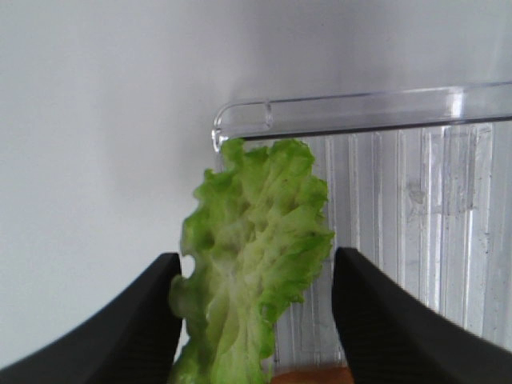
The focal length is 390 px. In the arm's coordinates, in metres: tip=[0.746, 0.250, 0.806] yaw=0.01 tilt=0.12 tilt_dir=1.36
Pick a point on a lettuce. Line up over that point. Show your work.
Lettuce: at (257, 238)
Where the gripper would land: (251, 243)
Error right in the picture ≈ 0.003 m
Error up in the picture ≈ -0.001 m
Picture right, in the arm's axes = (cos(yaw), sin(yaw)) = (cos(0.01), sin(0.01)) = (1.000, 0.010)
Picture up, in the arm's axes = (-sin(yaw), cos(yaw)) = (-0.010, 1.000)
Move = error right · picture right + error up · picture up = 0.003 · (1.000, 0.010) + (-0.001) · (-0.010, 1.000) = (0.003, -0.001) m
Goal = tip + move = (0.746, 0.250) + (0.003, -0.001) = (0.749, 0.249) m
Distance to move = √(0.003² + (-0.001)²) = 0.003 m
Lined up before the move (within 0.02 m)? 0.003 < 0.02, so yes
